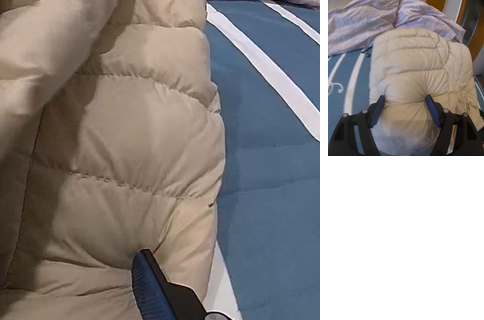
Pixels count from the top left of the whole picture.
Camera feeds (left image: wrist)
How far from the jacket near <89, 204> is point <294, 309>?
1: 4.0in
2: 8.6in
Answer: 1
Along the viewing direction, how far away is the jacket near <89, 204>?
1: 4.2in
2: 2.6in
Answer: 1
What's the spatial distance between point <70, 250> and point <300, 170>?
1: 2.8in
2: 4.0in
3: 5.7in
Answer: 3
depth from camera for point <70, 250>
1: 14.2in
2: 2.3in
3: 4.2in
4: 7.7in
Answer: 3
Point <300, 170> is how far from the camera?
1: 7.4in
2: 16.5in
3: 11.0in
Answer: 1
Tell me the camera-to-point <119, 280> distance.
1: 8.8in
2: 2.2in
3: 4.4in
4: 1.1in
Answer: 3
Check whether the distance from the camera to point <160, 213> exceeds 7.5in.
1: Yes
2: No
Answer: 2
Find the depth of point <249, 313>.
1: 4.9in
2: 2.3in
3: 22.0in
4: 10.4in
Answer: 1
